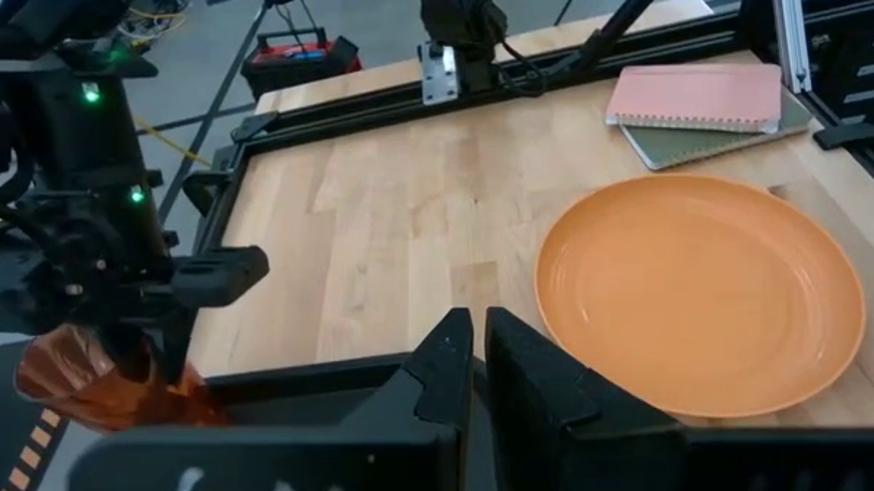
Suppose two copies of the plate at [700, 298] slid sideways at the same speed in opposite directions. Which way, left or right, is the one that exits the photo last going?
a: left b: right
=> a
After exchanging the two side halves of this picture, would the right half contain the cup?
a: yes b: no
=> a
If this photo were mirrored horizontally, on which side of the gripper would the cup appear, left or right?
a: right b: left
=> a
